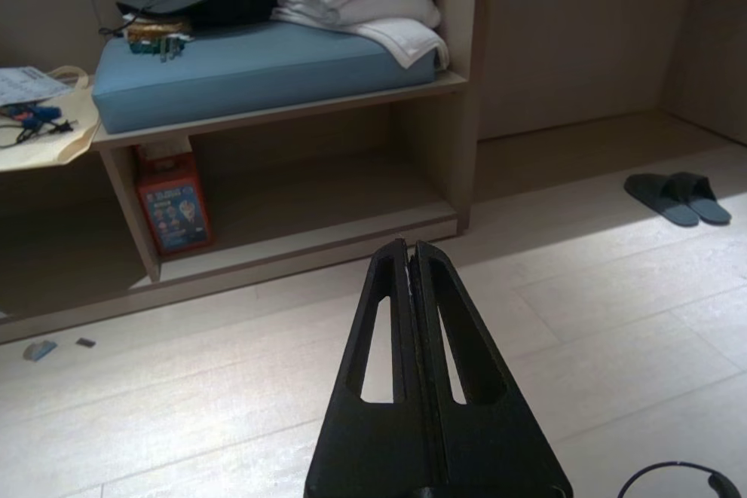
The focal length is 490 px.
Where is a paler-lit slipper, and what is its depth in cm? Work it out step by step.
Pixel: (651, 187)
Endpoints: (633, 174), (699, 220)
Span in pixels = √((699 - 633)² + (220 - 174)²) = 80 px
Real span ≈ 24.4 cm
Distance from the camera = focal length × real span / span in pixels = 490 × 24.4 / 80 = 149.4 cm
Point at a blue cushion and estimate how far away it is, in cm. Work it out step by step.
Pixel: (269, 65)
Endpoints: (94, 89), (379, 45)
Span in pixels = √((379 - 94)² + (89 - 45)²) = 288 px
Real span ≈ 57.0 cm
Distance from the camera = focal length × real span / span in pixels = 490 × 57.0 / 288 = 97.0 cm
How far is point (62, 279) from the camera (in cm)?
116.7
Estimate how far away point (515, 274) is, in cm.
122.8
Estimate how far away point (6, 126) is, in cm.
96.2
